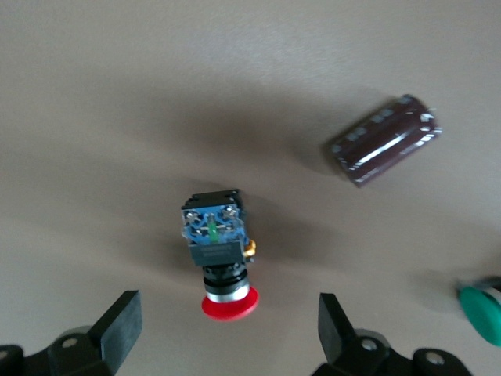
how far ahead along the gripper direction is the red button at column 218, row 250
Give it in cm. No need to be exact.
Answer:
2 cm
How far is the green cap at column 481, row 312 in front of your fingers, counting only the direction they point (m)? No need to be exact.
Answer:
0.03 m
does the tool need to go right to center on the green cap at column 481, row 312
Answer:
Yes
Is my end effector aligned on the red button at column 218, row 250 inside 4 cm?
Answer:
Yes
